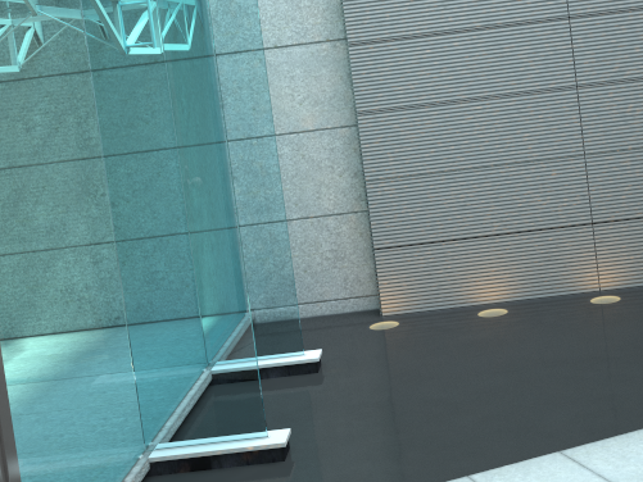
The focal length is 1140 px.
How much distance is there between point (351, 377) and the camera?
4.30m

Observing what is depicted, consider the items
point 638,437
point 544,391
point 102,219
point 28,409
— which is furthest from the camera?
point 544,391

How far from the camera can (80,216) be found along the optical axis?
3.22m

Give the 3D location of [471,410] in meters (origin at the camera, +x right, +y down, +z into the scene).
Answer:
(0.49, 0.55, 3.71)

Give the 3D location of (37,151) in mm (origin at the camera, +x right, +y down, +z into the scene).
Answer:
(-716, -229, 2942)

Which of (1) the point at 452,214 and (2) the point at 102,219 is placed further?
(1) the point at 452,214

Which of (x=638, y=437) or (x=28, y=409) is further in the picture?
(x=638, y=437)

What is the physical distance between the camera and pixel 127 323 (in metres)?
3.54

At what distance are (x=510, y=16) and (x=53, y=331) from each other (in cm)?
277

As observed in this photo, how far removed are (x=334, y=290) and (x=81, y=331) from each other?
237 centimetres

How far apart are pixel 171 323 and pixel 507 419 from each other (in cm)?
108

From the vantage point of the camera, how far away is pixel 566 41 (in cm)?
492

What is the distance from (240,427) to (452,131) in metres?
1.99

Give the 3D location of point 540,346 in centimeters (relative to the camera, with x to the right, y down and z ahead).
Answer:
(84, 40, 434)

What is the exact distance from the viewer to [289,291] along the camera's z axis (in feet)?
14.6

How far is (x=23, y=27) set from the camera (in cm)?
292

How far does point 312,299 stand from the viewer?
5.42 metres

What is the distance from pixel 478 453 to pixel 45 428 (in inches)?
48.3

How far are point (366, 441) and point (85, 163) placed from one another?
1199 millimetres

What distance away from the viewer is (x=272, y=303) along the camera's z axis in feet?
14.6

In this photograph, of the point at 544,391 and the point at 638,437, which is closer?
the point at 638,437

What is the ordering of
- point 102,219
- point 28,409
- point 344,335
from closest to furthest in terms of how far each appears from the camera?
point 28,409 → point 102,219 → point 344,335

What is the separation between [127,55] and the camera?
3.41 metres
